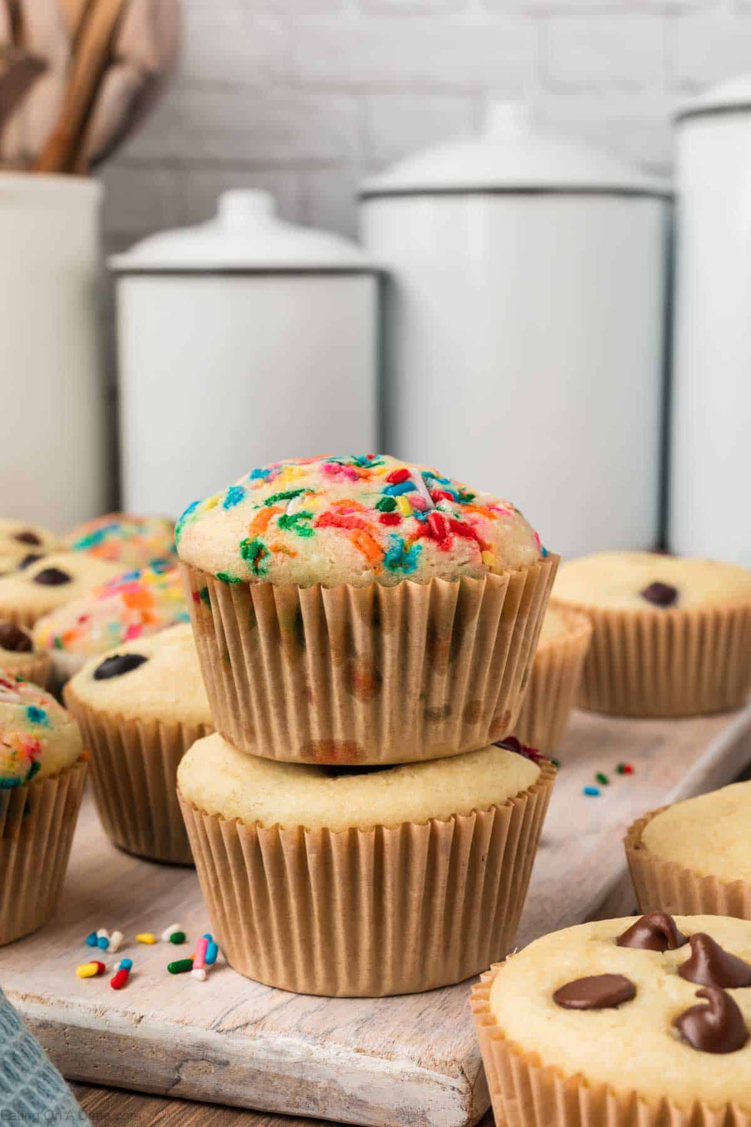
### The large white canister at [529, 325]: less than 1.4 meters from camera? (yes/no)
yes

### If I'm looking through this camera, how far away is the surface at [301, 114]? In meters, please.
0.81

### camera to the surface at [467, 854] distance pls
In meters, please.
0.41

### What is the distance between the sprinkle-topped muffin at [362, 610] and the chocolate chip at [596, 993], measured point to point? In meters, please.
0.09

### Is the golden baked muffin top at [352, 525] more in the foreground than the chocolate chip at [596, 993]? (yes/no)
no

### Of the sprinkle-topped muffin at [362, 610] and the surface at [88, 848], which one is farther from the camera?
surface at [88, 848]

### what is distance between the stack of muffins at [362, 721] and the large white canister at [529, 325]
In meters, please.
0.33

